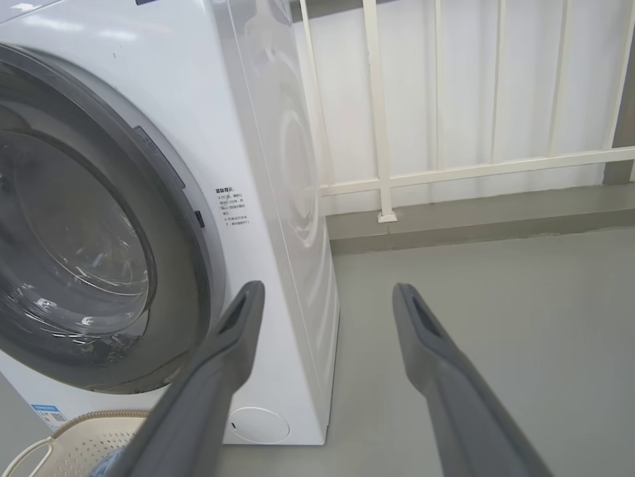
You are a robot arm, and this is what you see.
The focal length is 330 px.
### The spot at (8,333) or the spot at (591,189), which one's closer?
The spot at (8,333).

### Estimate the distance from the camera to the spot at (292,454).
Approx. 58.4 centimeters.

### Say the depth of the spot at (120,121).
Approx. 30.7 centimeters.

### Report the point-to-point distance between the spot at (351,380) and the spot at (8,333).
Approx. 61.1 centimeters.

### Does the camera see the spot at (351,380) at a greater distance than the spot at (528,36)? True or false?
False.

### What's the range from the camera to the spot at (181,35)?
Approx. 30.1 centimeters.

